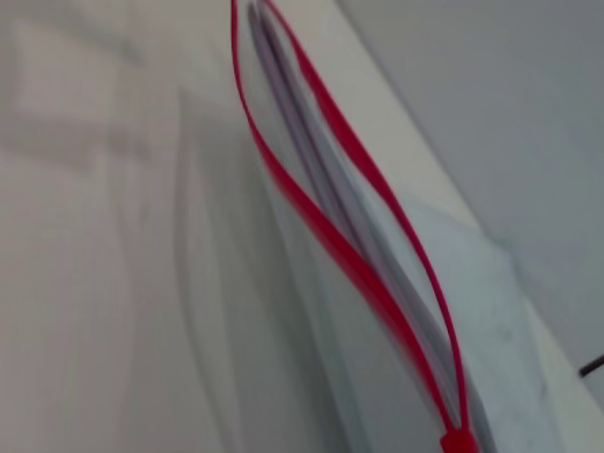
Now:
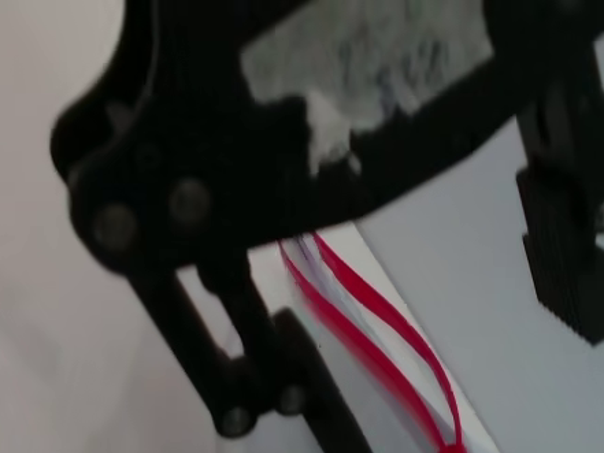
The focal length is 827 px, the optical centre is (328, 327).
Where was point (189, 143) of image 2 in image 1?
moved
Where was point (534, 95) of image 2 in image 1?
moved
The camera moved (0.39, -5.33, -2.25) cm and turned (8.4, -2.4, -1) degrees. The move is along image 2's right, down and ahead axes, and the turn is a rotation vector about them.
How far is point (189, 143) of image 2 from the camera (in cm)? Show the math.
In image 1: it moved, so can't triangulate
Depth ≈ 6.3 cm
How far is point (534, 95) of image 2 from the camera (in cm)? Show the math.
In image 1: it moved, so can't triangulate
Depth ≈ 7.4 cm
